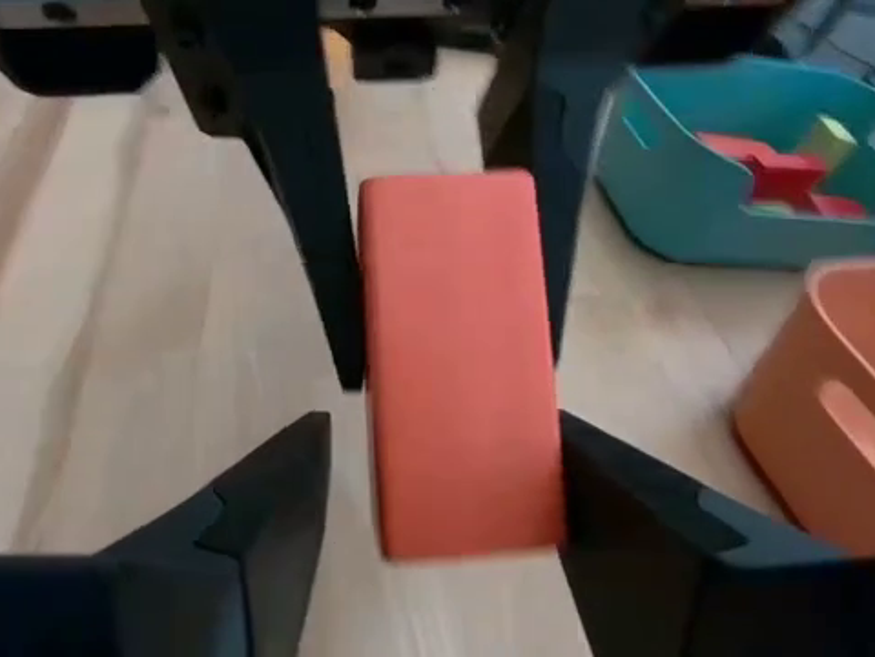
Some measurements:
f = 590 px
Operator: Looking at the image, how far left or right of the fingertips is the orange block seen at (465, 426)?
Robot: right by 0.3 centimeters
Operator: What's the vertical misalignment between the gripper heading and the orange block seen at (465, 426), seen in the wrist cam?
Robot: up by 1.1 centimeters
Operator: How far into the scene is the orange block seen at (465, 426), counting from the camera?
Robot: 9.0 centimeters
